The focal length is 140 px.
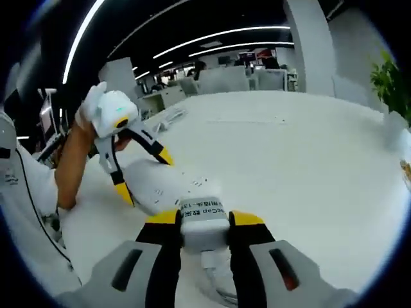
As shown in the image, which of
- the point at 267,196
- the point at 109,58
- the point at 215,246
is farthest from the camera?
the point at 109,58

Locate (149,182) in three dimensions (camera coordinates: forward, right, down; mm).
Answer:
(212, -93, 48)

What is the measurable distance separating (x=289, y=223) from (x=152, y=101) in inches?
141.48

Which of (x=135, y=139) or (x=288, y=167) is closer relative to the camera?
(x=288, y=167)

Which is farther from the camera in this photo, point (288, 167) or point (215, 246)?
point (288, 167)

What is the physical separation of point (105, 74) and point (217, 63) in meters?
3.97

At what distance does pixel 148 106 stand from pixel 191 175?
347.0 centimetres

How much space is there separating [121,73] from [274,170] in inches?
196.35

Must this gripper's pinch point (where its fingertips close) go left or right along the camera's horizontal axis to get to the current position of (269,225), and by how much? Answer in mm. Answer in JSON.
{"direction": "right", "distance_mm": 68}

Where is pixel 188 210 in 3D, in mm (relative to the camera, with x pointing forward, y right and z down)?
(100, -13, 45)

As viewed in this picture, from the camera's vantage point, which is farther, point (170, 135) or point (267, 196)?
point (170, 135)

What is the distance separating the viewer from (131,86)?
3.63m

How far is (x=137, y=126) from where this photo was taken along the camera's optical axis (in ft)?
0.74

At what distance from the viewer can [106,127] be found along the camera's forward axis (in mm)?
151

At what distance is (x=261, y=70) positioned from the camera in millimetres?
1483

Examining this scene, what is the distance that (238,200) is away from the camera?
0.18 metres

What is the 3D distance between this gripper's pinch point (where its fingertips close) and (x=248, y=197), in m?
0.07

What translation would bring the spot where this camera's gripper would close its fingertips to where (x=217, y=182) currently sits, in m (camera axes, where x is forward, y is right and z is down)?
(0.091, 0.008, -0.007)

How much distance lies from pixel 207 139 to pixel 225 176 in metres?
0.15

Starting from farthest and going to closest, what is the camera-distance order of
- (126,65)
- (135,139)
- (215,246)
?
(126,65)
(135,139)
(215,246)

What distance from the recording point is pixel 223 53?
4.03 metres

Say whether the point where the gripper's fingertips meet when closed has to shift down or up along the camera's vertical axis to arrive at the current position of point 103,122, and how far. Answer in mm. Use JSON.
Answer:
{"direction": "up", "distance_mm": 97}

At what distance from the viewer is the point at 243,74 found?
0.96 meters

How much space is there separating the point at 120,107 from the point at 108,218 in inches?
7.81

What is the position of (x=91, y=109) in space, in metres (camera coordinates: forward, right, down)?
(0.134, -0.158, -0.061)

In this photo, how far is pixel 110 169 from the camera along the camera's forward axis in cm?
18.5

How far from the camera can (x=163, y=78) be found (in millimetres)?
4386
